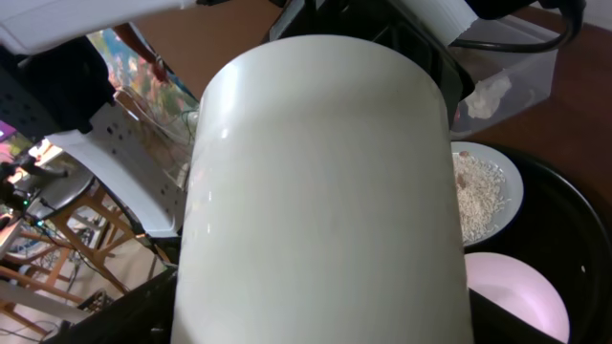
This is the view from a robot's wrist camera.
### Give an estimate of the distance between the spot at pixel column 174, row 276 and the spot at pixel column 22, row 16.
[1] 0.530m
[2] 0.264m
2

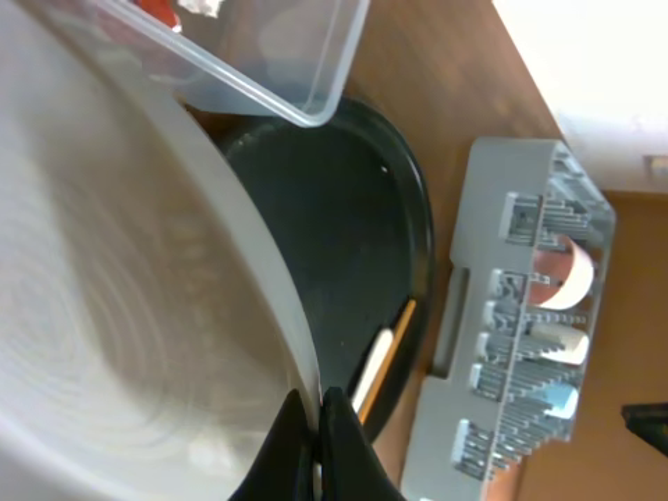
### Give an estimate of the distance between the spot at pixel column 631, row 157 and the spot at pixel column 308, row 93.
[1] 1.552m
[2] 0.948m
[3] 0.579m
2

